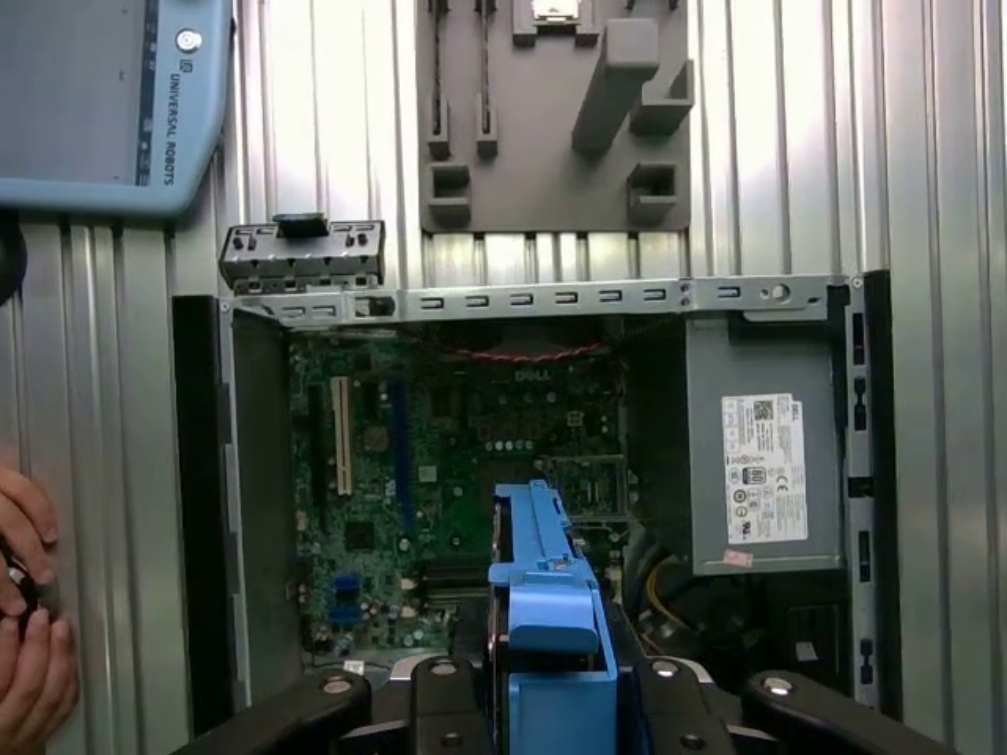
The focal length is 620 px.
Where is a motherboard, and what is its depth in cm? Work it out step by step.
Pixel: (411, 428)
Edges: (297, 496), (632, 483)
Size in the image = √((632 − 297)² + (496 − 483)²) = 335 px
True size ≈ 24.7 cm
Depth = focal length × true size ÷ size in the image = 620 × 24.7 ÷ 335 = 45.7 cm
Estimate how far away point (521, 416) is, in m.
0.465
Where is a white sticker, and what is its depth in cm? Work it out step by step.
Pixel: (763, 425)
Edges: (761, 395), (768, 541)
Size in the image = √((768 − 761)² + (541 − 395)²) = 146 px
True size ≈ 7.7 cm
Depth = focal length × true size ÷ size in the image = 620 × 7.7 ÷ 146 = 32.7 cm
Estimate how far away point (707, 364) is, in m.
0.326
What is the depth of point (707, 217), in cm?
48.6
